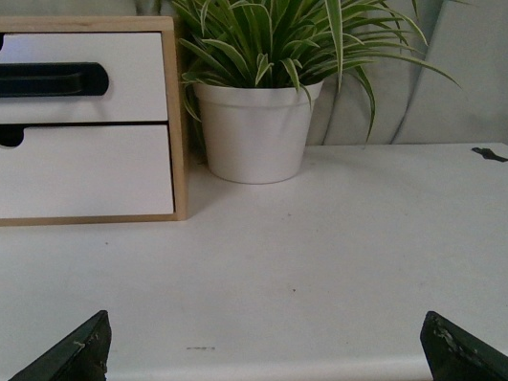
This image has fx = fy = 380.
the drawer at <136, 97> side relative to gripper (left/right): Left
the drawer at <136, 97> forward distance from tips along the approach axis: 12 inches
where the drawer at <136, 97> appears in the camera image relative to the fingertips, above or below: Above
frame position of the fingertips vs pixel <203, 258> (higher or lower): Lower
